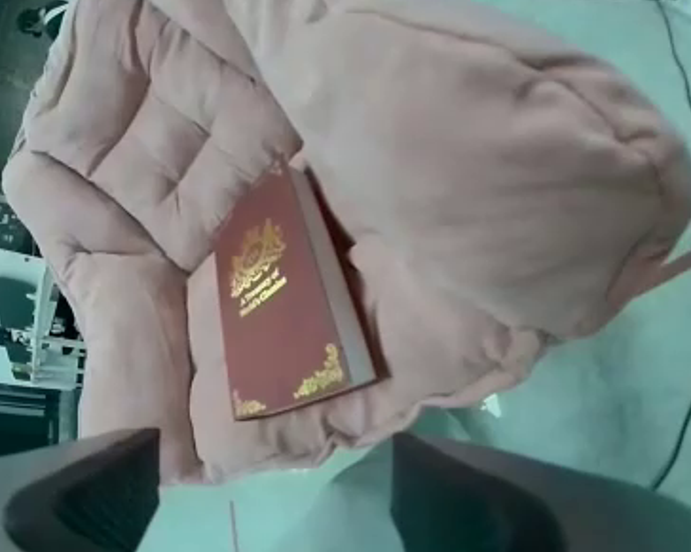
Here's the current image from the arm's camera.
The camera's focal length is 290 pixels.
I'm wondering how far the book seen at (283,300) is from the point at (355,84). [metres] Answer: 0.181
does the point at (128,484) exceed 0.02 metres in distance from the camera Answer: yes
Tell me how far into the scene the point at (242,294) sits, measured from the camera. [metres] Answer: 0.296
